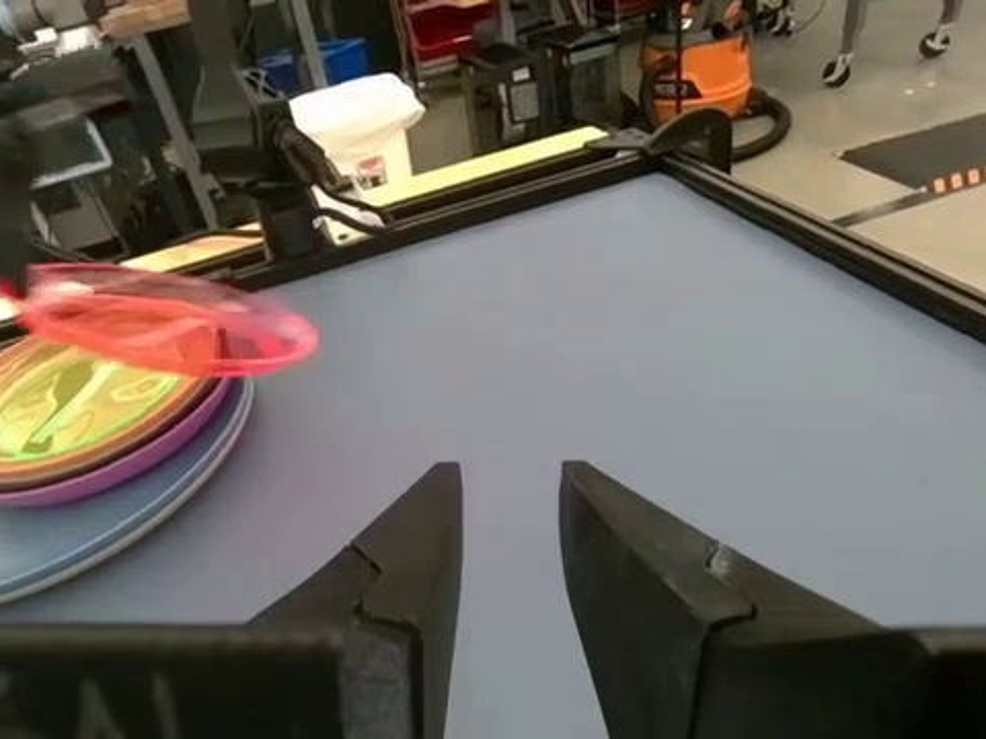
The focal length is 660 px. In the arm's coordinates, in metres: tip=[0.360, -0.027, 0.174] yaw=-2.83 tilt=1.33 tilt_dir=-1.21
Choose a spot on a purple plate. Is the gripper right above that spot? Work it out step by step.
Purple plate: pixel (77, 489)
Where the gripper would land: below the picture
Error right in the picture ≈ -0.256 m
Error up in the picture ≈ 0.191 m
Picture right, in the arm's axes = (cos(yaw), sin(yaw)) = (cos(-2.83), sin(-2.83)) = (-0.952, -0.307)
Picture up, in the arm's axes = (-sin(yaw), cos(yaw)) = (0.307, -0.952)
Move = error right × picture right + error up × picture up = -0.256 × (-0.952, -0.307) + 0.191 × (0.307, -0.952) = (0.302, -0.103) m
New position = tip + move = (0.360, -0.027) + (0.302, -0.103) = (0.662, -0.130) m
Distance to move = √(0.302² + (-0.103)²) = 0.319 m
Lined up (within 0.02 m)? 0.319 ≥ 0.02, so no
